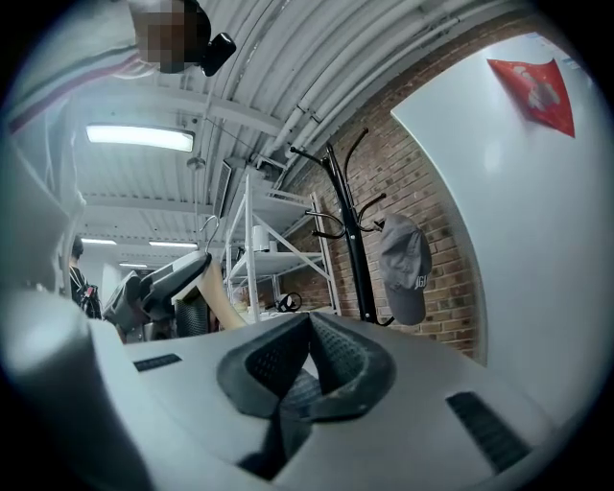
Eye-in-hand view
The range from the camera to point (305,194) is 1.515 metres.
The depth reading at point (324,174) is 1.286 metres.
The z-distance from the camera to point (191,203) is 2.156 metres.
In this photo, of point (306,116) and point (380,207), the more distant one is point (306,116).
